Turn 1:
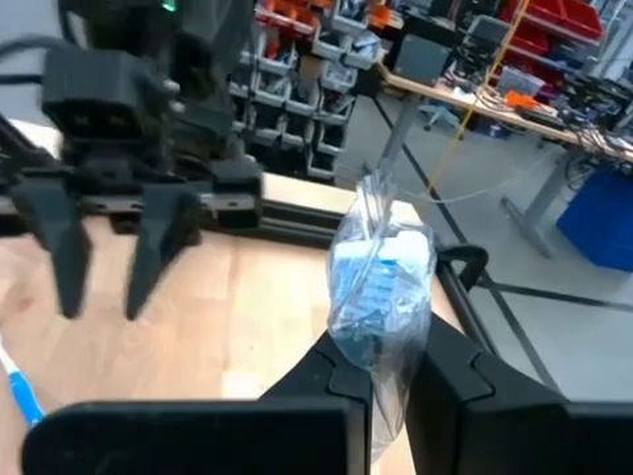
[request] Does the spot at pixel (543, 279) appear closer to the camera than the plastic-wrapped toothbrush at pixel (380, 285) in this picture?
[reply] No
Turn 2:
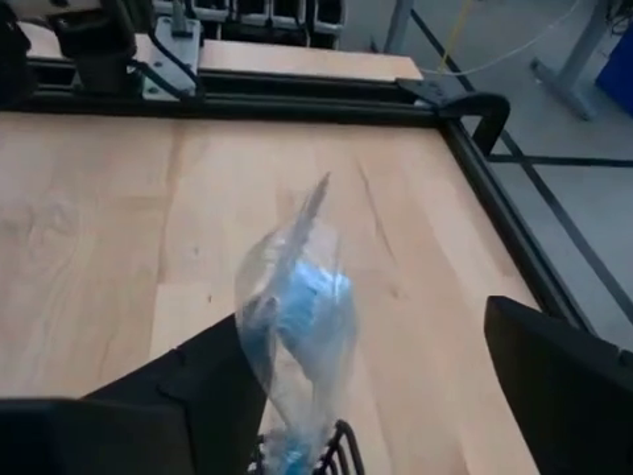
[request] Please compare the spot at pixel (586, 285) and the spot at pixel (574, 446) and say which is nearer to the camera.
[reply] The spot at pixel (574, 446)
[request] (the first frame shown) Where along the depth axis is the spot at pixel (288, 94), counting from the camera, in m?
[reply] Approximately 2.03 metres
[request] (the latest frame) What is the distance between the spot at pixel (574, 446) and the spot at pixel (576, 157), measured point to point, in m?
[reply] Approximately 2.44 metres
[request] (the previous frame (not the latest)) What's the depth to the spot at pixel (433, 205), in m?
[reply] Approximately 2.79 metres
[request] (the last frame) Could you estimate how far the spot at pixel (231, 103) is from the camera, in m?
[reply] Approximately 0.45 metres
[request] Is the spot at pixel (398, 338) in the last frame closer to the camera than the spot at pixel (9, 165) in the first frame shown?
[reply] No
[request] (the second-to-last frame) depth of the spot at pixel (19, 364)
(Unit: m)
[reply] Approximately 0.35 metres
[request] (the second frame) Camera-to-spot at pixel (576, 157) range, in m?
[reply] Approximately 2.10 metres
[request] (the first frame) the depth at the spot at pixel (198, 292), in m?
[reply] Approximately 0.47 metres
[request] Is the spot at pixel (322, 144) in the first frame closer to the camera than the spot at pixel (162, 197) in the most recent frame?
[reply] No
